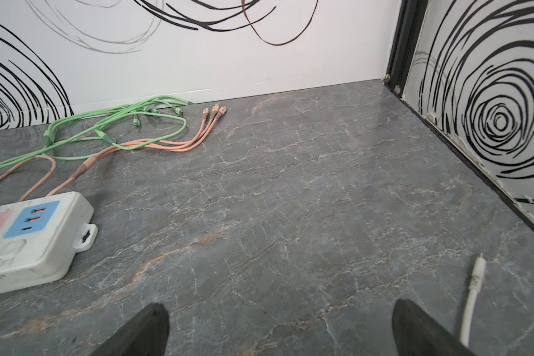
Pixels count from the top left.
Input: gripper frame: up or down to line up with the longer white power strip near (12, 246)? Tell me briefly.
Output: It's down in the gripper's frame.
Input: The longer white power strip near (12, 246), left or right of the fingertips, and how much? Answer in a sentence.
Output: The sideways correction needed to align the end effector with the longer white power strip near (12, 246) is 225 millimetres to the left.
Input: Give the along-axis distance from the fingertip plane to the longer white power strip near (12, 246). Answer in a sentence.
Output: The forward distance from the fingertips along the gripper's axis to the longer white power strip near (12, 246) is 91 millimetres.
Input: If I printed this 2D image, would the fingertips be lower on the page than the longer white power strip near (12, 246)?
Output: Yes.
